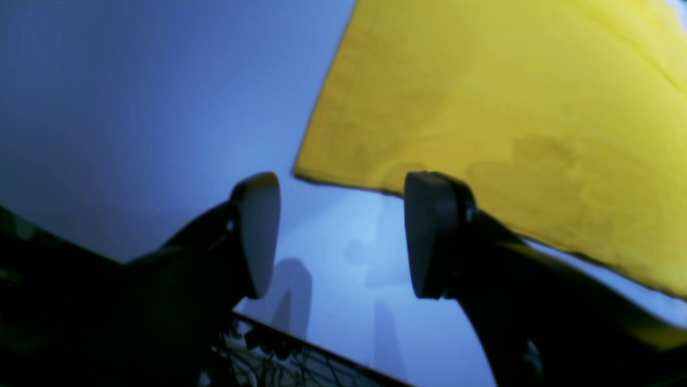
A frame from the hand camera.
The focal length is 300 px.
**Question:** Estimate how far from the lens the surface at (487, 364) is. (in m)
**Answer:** 0.182

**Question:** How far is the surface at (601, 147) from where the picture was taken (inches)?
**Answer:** 10.7

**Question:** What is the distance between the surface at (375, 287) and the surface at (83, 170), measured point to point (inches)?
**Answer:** 7.6

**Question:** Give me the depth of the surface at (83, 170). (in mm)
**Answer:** 181

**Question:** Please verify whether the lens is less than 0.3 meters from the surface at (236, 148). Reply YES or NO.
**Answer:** YES

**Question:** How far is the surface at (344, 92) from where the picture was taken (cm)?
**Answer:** 23.8

